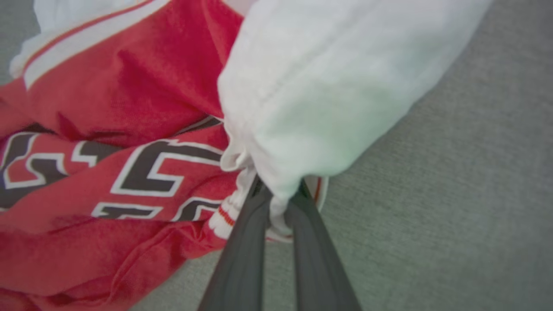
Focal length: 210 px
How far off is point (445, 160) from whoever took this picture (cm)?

10.4

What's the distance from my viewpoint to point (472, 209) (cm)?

10.1

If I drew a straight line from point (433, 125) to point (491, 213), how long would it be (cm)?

5.3

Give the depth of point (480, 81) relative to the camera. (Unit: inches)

4.2

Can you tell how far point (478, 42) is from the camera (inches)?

4.3

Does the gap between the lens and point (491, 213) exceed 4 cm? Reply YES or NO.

YES.

